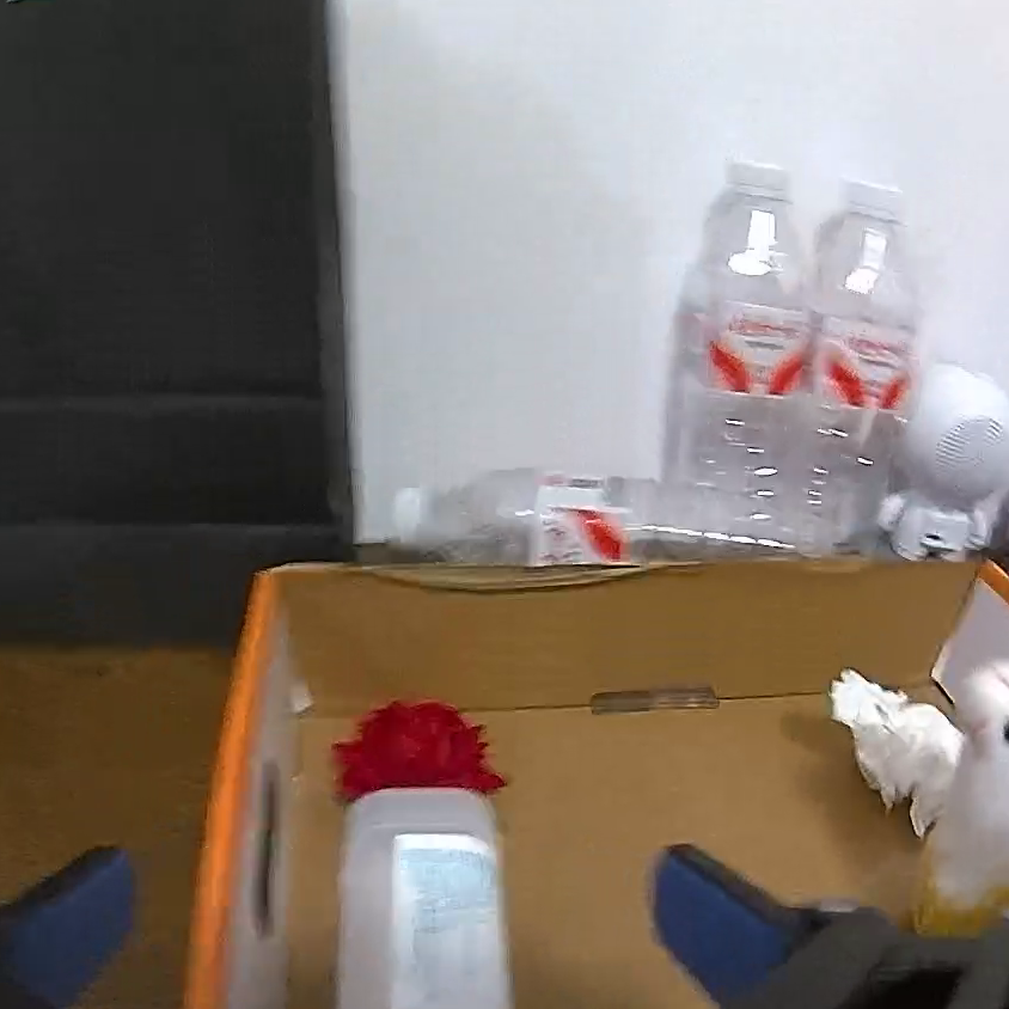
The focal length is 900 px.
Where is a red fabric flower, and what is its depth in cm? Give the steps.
Position in the image: (415, 750)
Edges: (334, 754), (488, 745)
Apparent size = √((488 − 334)² + (754 − 745)²) = 154 px
Physical size ≈ 5.7 cm
Distance = focal length × physical size / apparent size = 900 × 5.7 / 154 = 33.3 cm
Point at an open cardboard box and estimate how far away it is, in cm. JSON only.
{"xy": [579, 624], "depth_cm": 35.6}
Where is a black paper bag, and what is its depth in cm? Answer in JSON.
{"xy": [78, 315], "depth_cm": 34.4}
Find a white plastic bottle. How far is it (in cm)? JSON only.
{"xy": [423, 942], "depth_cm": 20.3}
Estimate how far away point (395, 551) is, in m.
0.491
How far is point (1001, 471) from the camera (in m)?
0.417
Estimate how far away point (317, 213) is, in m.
0.317
